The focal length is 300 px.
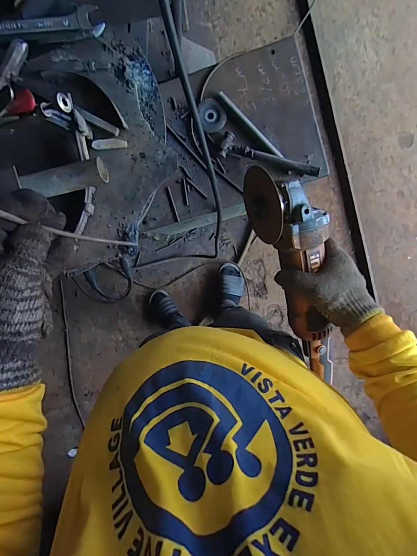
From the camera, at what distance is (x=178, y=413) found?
242 millimetres

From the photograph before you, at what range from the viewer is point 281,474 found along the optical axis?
0.19m

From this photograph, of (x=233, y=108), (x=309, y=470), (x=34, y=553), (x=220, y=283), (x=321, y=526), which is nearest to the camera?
(x=321, y=526)

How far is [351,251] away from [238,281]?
19.28 inches

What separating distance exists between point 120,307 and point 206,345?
1030 mm

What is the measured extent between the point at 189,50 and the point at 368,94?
2.360ft

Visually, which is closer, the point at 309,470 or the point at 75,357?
the point at 309,470

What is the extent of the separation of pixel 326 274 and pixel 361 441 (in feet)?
0.70

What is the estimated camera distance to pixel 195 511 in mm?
182

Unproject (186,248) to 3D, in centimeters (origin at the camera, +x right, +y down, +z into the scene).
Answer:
(-9.3, -12.6, 126.0)

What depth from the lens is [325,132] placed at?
1.18m

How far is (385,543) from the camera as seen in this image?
0.15m

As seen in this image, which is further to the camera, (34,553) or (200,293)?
(200,293)

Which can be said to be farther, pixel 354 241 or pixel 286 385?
pixel 354 241

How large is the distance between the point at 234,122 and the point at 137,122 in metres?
0.37

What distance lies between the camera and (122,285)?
50.61 inches

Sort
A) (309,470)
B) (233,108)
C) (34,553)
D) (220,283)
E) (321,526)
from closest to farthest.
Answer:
(321,526) → (309,470) → (34,553) → (233,108) → (220,283)

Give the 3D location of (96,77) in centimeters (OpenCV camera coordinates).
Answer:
(-15.3, -27.4, 40.7)

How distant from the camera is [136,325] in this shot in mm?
1296

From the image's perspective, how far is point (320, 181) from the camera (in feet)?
3.97

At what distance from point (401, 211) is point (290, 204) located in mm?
1116

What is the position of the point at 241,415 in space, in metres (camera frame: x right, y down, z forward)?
(0.027, 0.112, 0.241)

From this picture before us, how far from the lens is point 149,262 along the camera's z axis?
1263 mm
